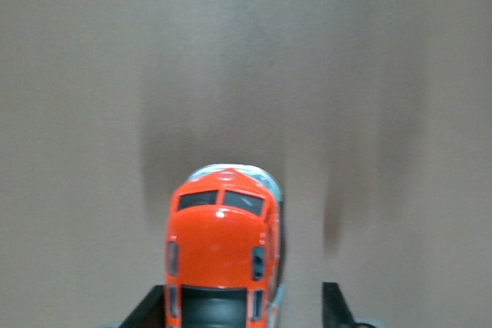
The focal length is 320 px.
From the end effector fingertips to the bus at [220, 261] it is 4.4 centimetres.
